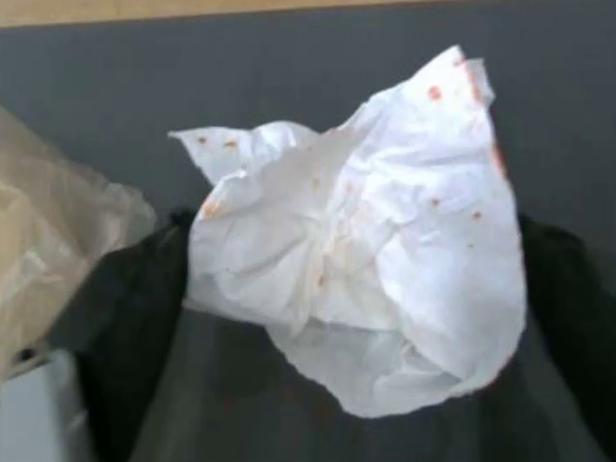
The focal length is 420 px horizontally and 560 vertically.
Q: distance between pixel column 70, row 83 and pixel column 559, row 128 in centimetres? Reply in plain English.

Somewhere around 20.9 cm.

I'm trying to figure out if pixel column 270, row 9 or pixel column 541, row 161 is closer to the camera. Which? Reply in plain English.

That would be pixel column 541, row 161.

Say which is nearer to the lens: pixel column 70, row 83 or pixel column 137, row 208. Reply in plain English.

I'd say pixel column 137, row 208.

Report the depth value at pixel column 479, row 45. Measure in centimetres. Reply in plain English.

Roughly 18.9 cm from the viewpoint.

how about pixel column 563, row 89, is it farther than 31 cm from the camera

no

Estimate depth: pixel column 559, row 128. Measure in centimetres. Reply in plain English.

Pixel column 559, row 128 sits about 16.4 cm away.

